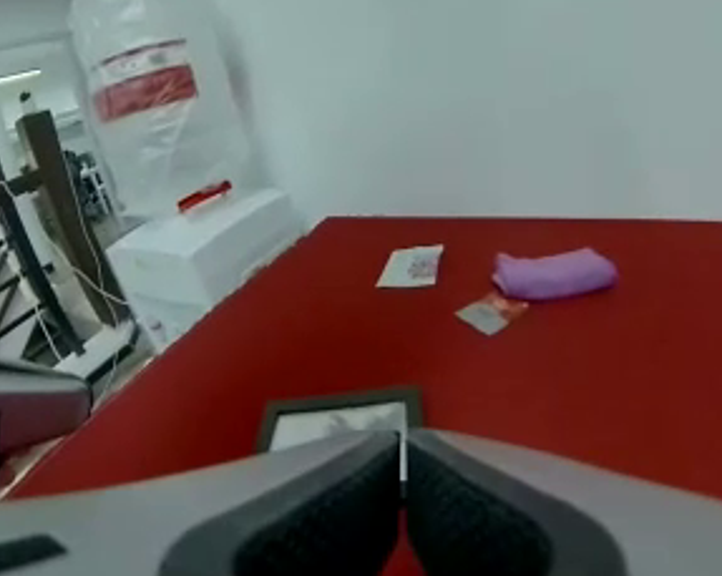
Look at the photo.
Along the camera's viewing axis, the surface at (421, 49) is 552mm out.
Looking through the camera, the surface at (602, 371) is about 321mm away.
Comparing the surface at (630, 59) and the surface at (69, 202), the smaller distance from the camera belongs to the surface at (630, 59).
